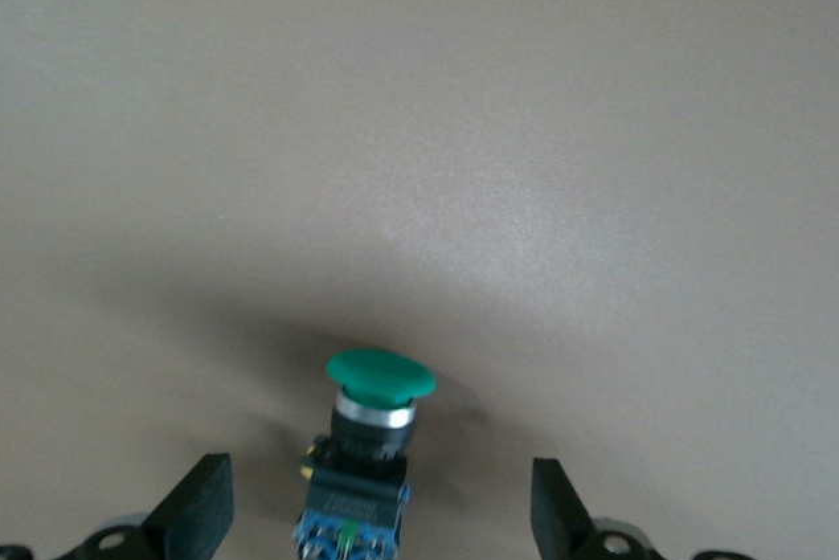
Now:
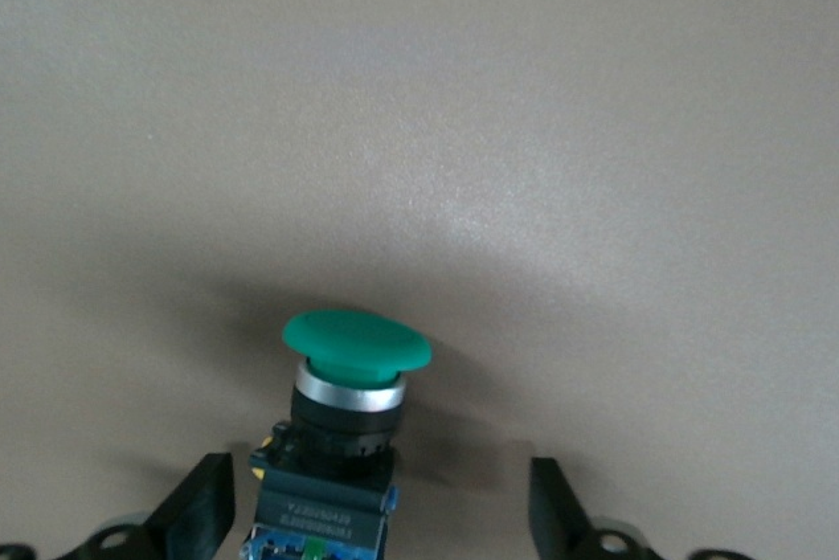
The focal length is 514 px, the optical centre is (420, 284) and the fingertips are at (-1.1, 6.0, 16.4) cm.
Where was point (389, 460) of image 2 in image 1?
[404, 462]
